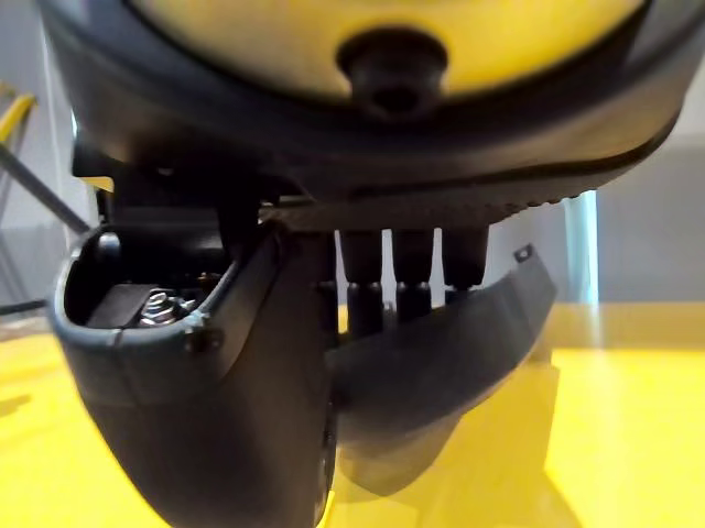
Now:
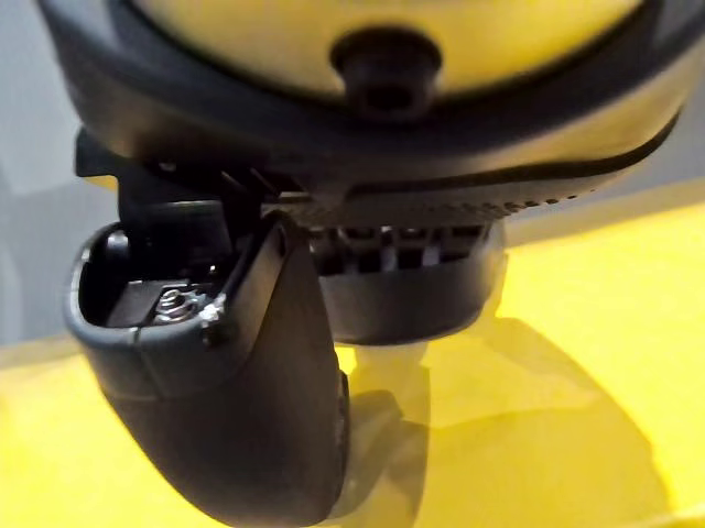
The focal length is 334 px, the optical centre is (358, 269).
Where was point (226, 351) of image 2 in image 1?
on the gripper
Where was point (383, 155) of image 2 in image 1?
on the gripper
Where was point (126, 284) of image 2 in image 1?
on the gripper
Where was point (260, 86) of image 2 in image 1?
on the gripper
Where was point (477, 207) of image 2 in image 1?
on the gripper
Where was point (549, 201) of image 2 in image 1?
on the gripper
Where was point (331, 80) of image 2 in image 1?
moved
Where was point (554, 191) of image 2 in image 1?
on the gripper
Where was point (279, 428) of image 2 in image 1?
on the gripper
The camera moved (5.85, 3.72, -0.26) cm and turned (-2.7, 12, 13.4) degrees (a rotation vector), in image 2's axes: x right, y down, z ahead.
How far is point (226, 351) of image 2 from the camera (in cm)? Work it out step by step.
Match in image 1: it moves with the camera, so can't triangulate
Depth by eye ≈ 4.8 cm
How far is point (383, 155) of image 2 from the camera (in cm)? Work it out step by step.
Match in image 1: it moves with the camera, so can't triangulate
Depth by eye ≈ 4.7 cm
